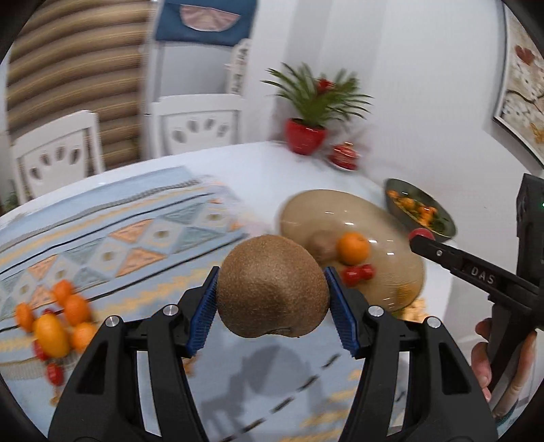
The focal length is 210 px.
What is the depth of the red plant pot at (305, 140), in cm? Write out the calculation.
Physical size ≈ 13.3 cm
Opposite edges: (285, 132), (321, 144)
Size in pixels = √((321 − 285)² + (144 − 132)²) = 38 px
Depth = focal length × physical size / size in pixels = 210 × 13.3 / 38 = 73.5 cm
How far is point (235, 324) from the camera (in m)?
0.084
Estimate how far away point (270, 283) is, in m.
0.082
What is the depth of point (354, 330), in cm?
6.5
